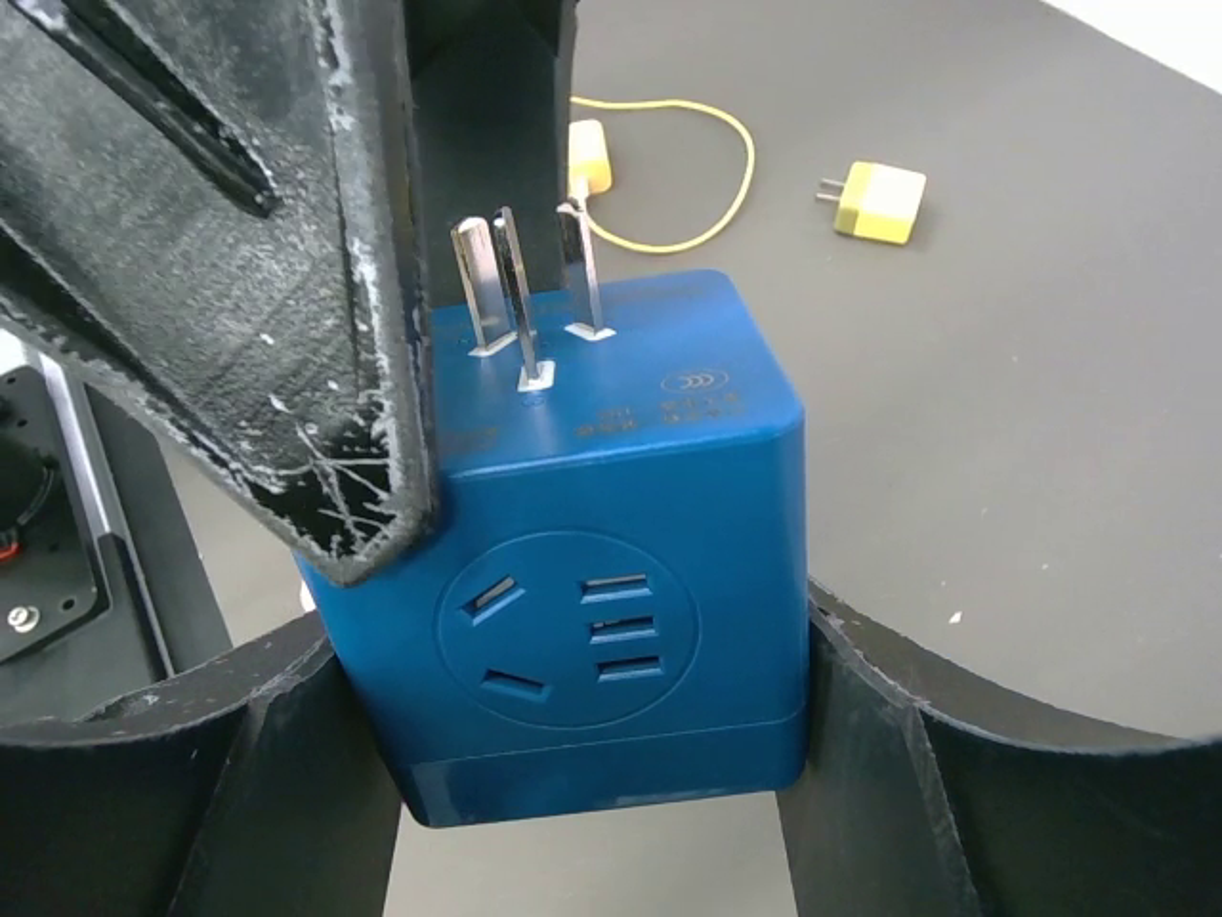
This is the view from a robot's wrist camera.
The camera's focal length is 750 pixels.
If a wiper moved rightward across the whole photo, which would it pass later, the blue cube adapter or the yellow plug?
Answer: the yellow plug
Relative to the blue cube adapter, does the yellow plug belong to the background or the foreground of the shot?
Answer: the background
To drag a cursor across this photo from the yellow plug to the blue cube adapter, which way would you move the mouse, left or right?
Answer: left
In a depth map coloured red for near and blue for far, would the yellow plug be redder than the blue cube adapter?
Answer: no
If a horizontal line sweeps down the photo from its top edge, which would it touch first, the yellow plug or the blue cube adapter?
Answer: the yellow plug
